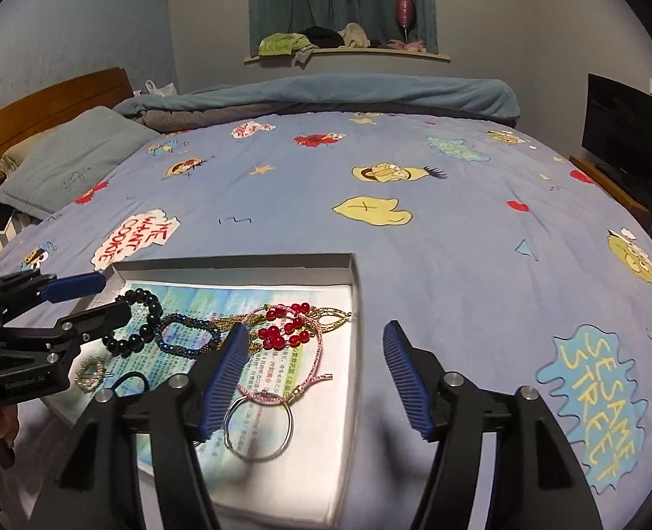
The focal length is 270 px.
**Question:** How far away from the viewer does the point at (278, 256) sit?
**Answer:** Roughly 22.7 cm

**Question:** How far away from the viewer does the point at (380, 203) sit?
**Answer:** Roughly 35.0 cm

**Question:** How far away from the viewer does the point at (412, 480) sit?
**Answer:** Roughly 11.2 cm

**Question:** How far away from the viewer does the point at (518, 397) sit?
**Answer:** Roughly 6.1 cm

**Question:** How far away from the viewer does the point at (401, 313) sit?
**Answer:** Roughly 21.0 cm

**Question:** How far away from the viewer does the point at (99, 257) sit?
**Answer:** Roughly 31.5 cm

